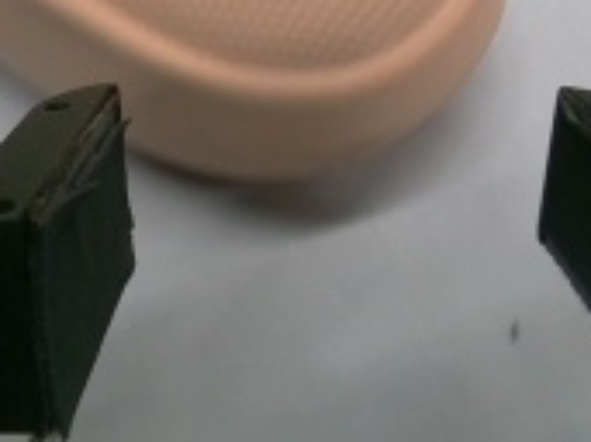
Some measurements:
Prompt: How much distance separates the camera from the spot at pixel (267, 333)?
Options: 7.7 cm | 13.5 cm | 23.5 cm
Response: 13.5 cm

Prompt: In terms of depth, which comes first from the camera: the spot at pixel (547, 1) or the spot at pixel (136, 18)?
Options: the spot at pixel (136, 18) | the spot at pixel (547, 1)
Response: the spot at pixel (136, 18)

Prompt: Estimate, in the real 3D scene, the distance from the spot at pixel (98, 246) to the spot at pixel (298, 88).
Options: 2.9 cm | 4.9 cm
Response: 4.9 cm

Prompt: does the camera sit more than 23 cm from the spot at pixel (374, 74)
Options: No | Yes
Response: No

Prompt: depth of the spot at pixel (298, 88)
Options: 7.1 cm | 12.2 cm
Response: 12.2 cm

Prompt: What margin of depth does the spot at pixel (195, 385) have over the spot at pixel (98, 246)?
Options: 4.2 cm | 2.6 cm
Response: 4.2 cm

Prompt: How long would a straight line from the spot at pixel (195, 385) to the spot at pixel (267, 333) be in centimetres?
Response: 1.5 cm

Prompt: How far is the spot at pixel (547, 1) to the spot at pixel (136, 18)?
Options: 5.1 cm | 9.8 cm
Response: 9.8 cm

